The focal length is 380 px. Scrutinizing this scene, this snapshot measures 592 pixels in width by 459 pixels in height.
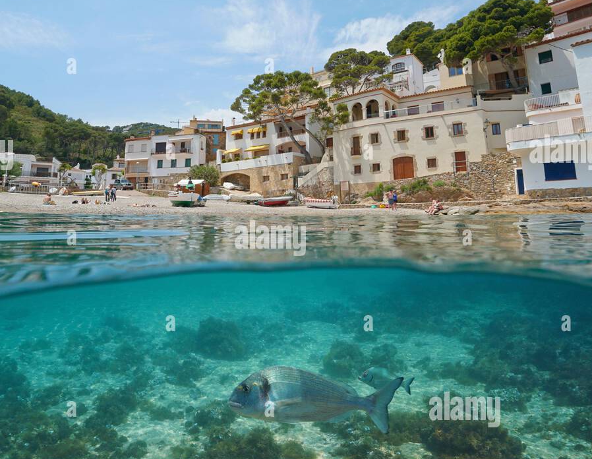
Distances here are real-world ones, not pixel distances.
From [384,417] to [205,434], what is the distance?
482 cm

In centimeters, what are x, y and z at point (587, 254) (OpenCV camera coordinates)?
(882, 84, 1211)

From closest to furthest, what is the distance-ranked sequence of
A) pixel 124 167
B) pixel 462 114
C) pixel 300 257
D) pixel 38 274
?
1. pixel 38 274
2. pixel 300 257
3. pixel 462 114
4. pixel 124 167

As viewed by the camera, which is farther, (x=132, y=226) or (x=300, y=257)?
(x=132, y=226)

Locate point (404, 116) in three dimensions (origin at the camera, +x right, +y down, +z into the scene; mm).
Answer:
(11345, -11784, 42554)

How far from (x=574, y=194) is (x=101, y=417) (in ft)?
106

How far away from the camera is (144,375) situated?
36.4 ft

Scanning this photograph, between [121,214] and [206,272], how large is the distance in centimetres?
1274

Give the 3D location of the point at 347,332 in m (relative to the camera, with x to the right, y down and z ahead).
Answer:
(2.36, 4.85, 17.51)

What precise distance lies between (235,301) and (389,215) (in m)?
13.5

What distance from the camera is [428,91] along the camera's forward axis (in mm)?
44726

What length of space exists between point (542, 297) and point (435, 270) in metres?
6.59

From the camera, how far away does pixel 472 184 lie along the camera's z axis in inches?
1420

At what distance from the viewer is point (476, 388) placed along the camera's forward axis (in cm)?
1145

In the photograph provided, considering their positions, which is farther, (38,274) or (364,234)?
(364,234)

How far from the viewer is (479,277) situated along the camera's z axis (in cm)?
1467

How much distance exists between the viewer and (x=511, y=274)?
13726 mm

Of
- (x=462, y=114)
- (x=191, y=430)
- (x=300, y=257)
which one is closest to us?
(x=191, y=430)

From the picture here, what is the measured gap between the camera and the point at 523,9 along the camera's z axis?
4318 cm

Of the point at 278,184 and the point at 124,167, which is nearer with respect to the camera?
the point at 278,184

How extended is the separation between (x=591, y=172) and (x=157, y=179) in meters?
57.3

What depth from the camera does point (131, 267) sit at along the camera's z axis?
10501mm

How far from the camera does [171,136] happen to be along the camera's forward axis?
66.6 metres
